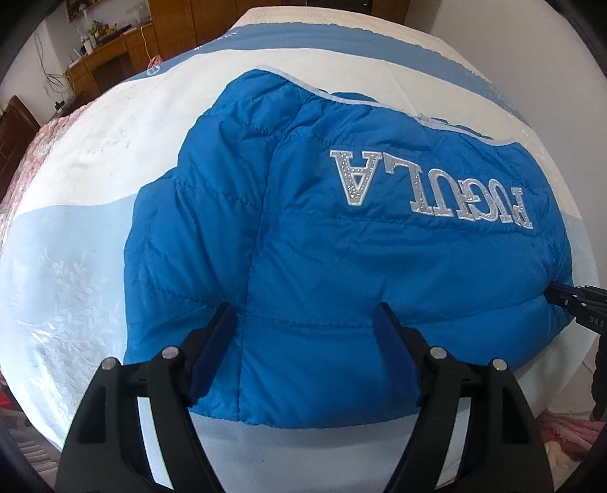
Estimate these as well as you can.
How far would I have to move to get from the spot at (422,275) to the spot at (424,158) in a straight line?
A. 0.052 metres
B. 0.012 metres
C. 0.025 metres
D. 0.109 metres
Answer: D. 0.109 metres
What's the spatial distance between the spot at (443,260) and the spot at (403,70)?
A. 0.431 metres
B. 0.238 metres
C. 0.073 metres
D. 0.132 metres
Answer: A. 0.431 metres
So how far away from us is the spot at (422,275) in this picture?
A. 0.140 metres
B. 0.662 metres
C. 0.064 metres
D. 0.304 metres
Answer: A. 0.140 metres
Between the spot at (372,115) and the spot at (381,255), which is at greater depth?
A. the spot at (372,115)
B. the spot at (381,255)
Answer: A. the spot at (372,115)
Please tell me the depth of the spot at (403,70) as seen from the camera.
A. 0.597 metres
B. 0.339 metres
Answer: B. 0.339 metres
